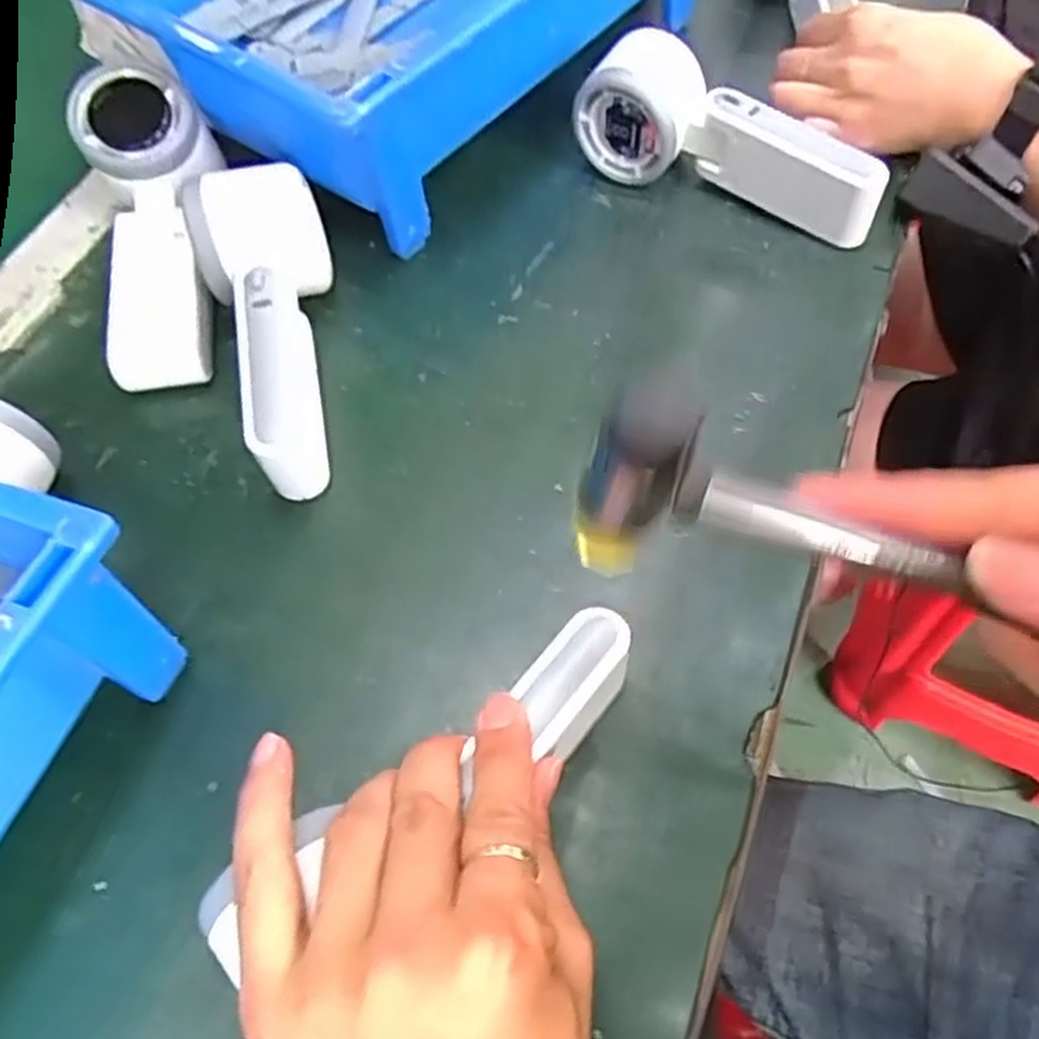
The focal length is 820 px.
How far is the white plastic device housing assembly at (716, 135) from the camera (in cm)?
43.4
